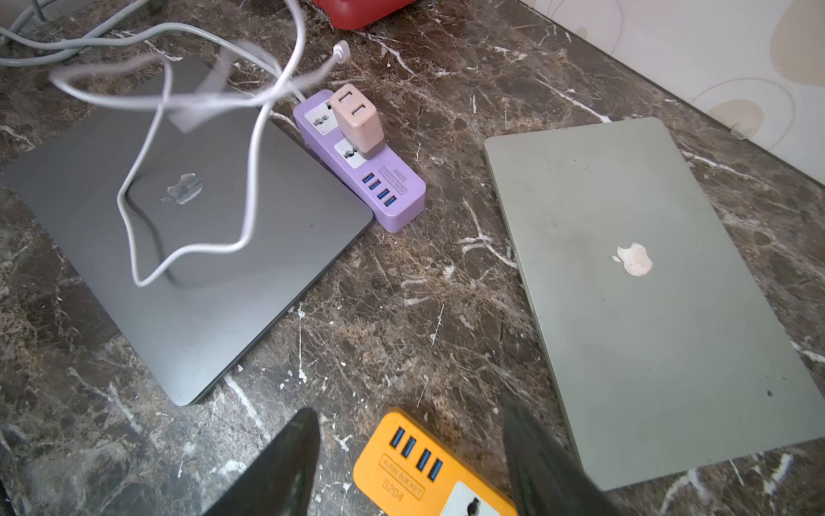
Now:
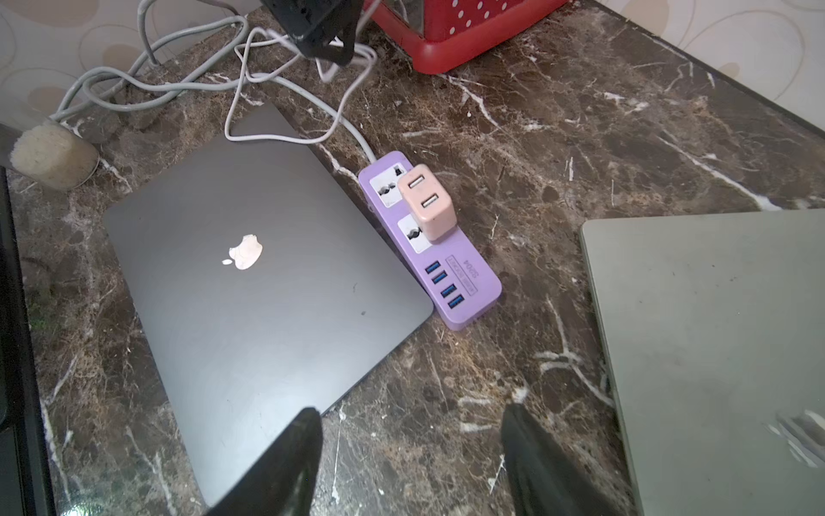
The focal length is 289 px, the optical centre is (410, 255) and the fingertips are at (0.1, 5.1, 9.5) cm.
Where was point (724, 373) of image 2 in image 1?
[584, 228]
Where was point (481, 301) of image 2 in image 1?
[411, 197]
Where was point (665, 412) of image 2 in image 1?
[549, 260]
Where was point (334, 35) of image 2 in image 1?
out of view
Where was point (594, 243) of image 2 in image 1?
[492, 151]
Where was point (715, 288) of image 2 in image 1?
[576, 174]
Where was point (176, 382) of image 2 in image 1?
[126, 312]
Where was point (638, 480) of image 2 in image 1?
[534, 307]
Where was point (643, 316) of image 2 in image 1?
[532, 198]
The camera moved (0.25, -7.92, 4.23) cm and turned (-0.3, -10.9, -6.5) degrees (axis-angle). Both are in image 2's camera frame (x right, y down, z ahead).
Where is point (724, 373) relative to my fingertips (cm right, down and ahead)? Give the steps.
Match in image 1: (584, 228)
Lens distortion: small, but non-square pixels can throw off triangulation
Depth by eye ~ 19.9 cm
Right of the camera ~ 21.7 cm
Down from the camera ~ 7.6 cm
From the fingertips = (right, down, depth) - fingertips = (21.7, 7.6, 19.9) - (0.1, 5.1, 9.5) = (21.6, 2.5, 10.4) cm
Between the fingers? no
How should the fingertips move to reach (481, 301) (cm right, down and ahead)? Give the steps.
Match in image 1: (411, 197)
Lens distortion: small, but non-square pixels can throw off triangulation
Depth by eye ~ 21.7 cm
Right of the camera ~ 5.3 cm
Down from the camera ~ 3.2 cm
From the fingertips = (right, down, depth) - fingertips = (5.3, 3.2, 21.7) - (0.1, 5.1, 9.5) = (5.2, -1.9, 12.2) cm
Between the fingers? no
